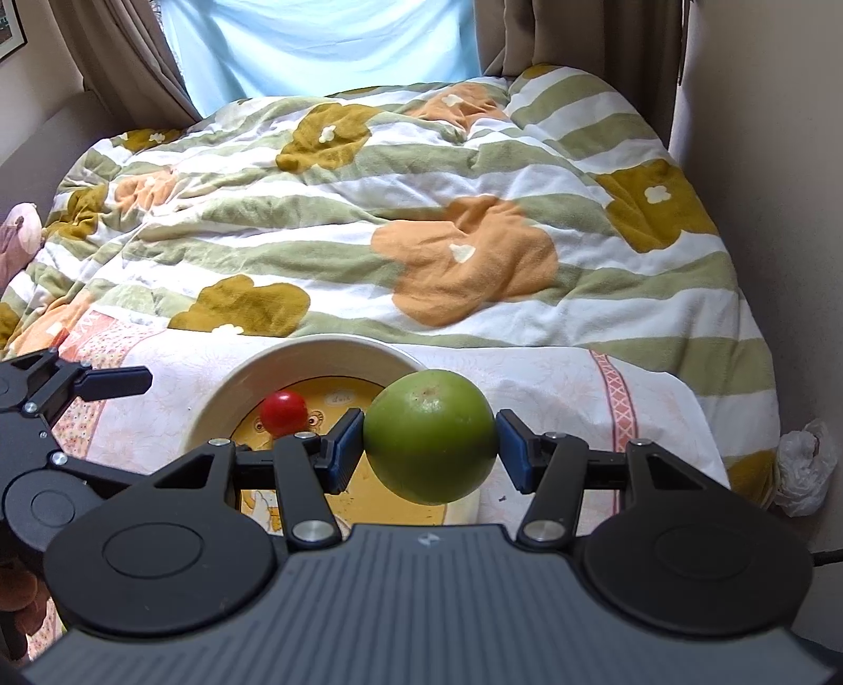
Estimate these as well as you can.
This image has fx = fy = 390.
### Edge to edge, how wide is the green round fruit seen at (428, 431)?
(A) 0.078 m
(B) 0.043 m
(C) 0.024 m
(B)

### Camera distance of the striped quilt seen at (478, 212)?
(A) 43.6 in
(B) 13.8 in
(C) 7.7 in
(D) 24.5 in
(D)

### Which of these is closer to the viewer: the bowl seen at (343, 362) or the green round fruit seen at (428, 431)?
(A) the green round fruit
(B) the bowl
(A)

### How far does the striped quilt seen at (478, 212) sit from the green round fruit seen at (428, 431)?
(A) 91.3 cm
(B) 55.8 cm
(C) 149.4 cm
(B)

